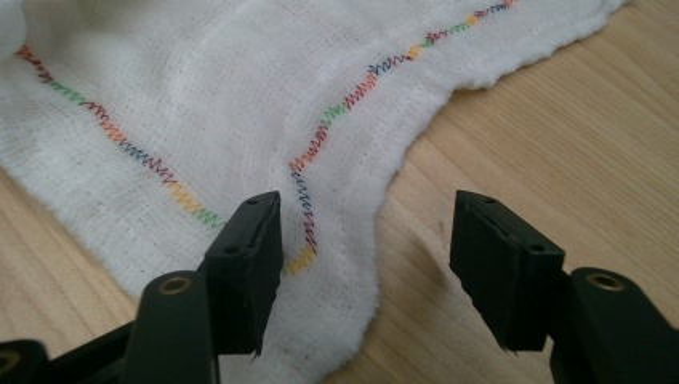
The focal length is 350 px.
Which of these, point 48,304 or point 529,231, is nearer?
point 529,231

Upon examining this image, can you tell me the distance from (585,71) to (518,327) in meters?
0.142

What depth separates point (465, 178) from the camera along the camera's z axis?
127mm

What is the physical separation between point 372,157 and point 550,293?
7.3 centimetres

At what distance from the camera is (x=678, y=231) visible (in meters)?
0.128

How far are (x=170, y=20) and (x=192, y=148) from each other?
6.9 centimetres

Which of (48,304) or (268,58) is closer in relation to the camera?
(48,304)

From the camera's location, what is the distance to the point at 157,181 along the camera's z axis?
0.313ft

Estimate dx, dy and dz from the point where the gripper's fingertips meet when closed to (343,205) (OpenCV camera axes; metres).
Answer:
(-0.007, -0.002, 0.004)

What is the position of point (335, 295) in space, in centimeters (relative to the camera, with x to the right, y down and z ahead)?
(-0.1, 3.1, 10.5)

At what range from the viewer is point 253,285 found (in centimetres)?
6.8

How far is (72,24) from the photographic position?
12.9cm

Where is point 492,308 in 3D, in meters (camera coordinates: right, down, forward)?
(0.033, 0.025, 0.074)

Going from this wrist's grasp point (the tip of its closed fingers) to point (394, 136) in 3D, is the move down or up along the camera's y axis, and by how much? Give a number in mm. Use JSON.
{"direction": "up", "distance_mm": 27}

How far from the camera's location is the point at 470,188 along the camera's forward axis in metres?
0.126

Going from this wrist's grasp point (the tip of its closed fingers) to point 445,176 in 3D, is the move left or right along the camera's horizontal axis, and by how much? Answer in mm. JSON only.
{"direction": "right", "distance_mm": 30}

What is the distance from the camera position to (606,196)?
0.430ft

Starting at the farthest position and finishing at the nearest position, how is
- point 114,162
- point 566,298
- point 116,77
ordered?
point 116,77, point 114,162, point 566,298

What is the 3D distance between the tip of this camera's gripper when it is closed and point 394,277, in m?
0.023

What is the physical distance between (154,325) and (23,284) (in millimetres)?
75

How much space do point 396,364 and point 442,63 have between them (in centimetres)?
11.8

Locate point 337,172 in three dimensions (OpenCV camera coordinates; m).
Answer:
(-0.001, -0.007, 0.121)

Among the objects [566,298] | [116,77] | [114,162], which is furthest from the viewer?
[116,77]

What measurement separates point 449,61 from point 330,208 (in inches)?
3.39

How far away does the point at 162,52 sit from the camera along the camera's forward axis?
5.13 inches

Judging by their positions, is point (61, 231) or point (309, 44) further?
point (309, 44)

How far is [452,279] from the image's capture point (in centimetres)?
11.2
